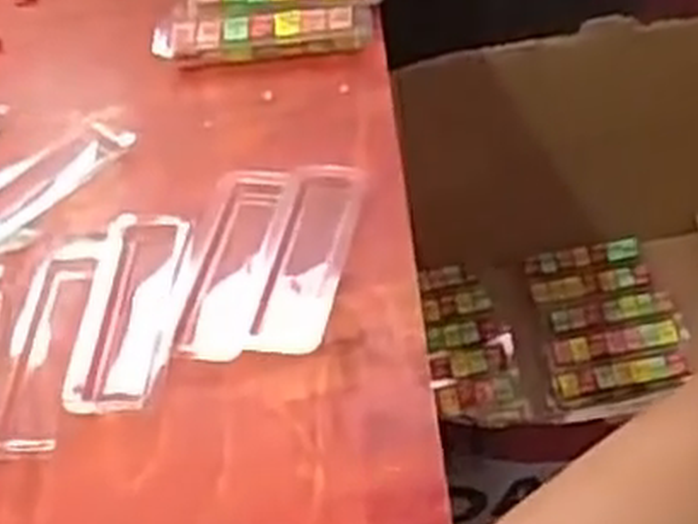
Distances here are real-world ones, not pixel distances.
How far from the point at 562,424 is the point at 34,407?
1.165ft

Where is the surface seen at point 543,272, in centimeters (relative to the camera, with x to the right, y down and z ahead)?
(19.6, 1.0, 116.6)

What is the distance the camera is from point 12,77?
77.7 cm

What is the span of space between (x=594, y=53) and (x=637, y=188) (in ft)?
0.55

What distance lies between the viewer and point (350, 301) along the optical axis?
61.1cm

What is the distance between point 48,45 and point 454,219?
1.477 ft

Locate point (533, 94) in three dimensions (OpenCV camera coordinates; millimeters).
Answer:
(167, -151, 1047)

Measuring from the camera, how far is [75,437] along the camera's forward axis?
573mm

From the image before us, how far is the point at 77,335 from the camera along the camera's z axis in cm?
63.1

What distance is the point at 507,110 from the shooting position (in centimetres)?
105.0

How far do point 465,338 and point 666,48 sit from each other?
12.89 inches

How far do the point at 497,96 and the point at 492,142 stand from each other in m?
0.05

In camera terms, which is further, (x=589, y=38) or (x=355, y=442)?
(x=589, y=38)

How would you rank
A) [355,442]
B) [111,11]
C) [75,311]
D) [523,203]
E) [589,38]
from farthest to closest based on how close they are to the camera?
[523,203] → [589,38] → [111,11] → [75,311] → [355,442]

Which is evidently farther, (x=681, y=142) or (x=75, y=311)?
(x=681, y=142)

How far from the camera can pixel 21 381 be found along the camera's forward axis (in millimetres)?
606

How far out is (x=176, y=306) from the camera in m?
0.64

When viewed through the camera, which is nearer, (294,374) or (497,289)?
(294,374)

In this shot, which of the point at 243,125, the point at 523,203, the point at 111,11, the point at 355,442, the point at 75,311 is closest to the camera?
the point at 355,442

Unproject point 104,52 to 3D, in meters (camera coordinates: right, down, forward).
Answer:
(-0.162, -0.140, 0.793)

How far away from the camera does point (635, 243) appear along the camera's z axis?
1.17 m

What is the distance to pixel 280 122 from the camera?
73.6 centimetres

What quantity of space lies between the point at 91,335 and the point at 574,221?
64.0 centimetres
